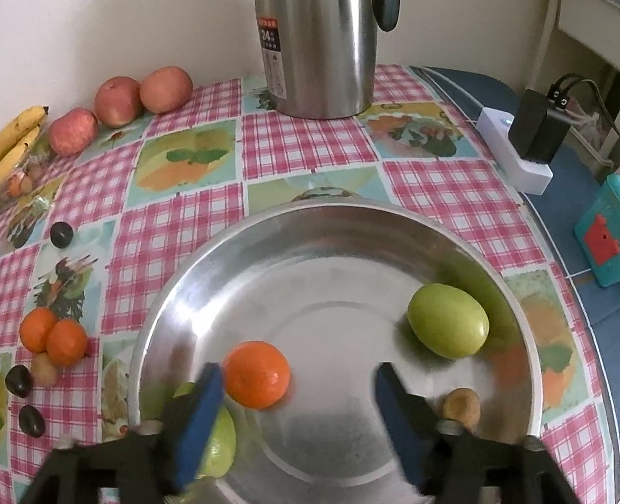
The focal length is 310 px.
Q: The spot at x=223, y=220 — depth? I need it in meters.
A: 0.237 m
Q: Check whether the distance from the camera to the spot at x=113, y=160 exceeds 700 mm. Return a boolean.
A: False
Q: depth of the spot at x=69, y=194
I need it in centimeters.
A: 28.0 cm
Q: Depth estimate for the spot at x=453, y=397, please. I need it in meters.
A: 0.140 m
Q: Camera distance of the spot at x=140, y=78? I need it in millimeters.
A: 356 mm
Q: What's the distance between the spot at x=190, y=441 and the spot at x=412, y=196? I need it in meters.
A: 0.235 m
